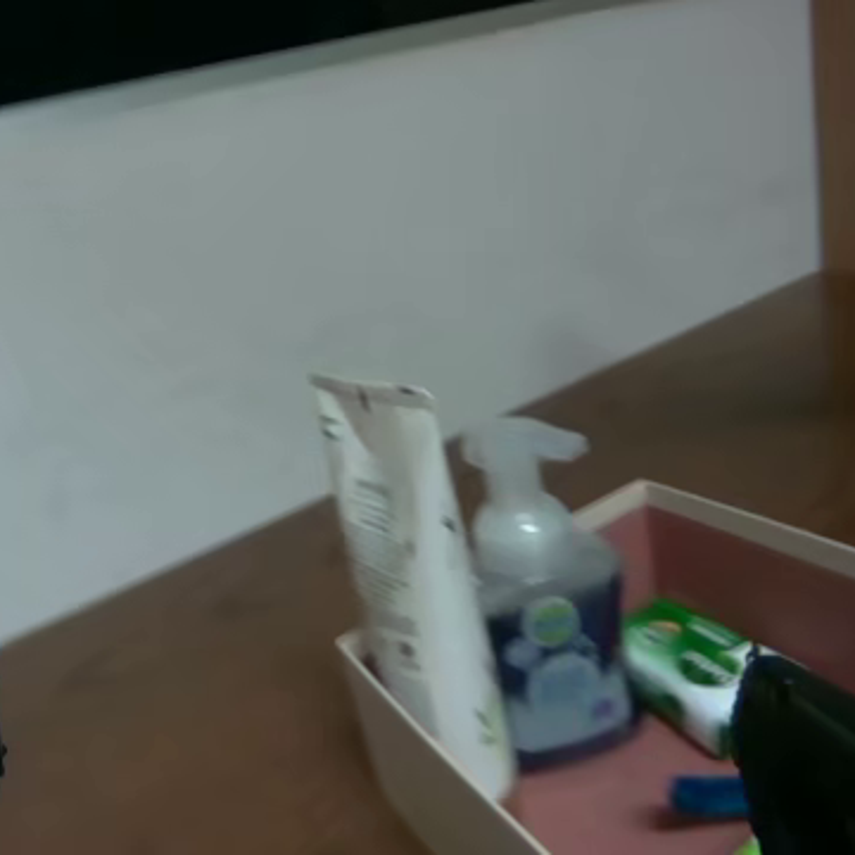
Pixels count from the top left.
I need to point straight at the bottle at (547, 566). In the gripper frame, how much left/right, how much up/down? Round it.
8 cm right, 12 cm down
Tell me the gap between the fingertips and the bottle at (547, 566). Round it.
About 25 cm
